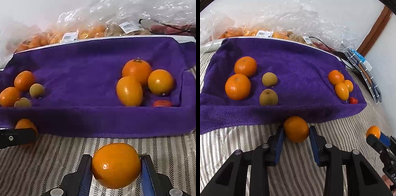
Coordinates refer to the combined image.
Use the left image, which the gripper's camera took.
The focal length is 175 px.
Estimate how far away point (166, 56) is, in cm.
28.0
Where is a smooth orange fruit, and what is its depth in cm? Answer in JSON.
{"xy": [116, 166], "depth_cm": 10.4}
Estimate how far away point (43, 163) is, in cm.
18.4
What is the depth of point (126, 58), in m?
0.313
